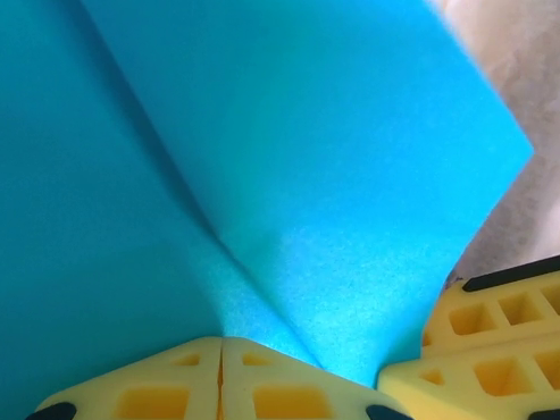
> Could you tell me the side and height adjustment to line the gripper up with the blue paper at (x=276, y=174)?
Right: 11 mm, then up: 35 mm.
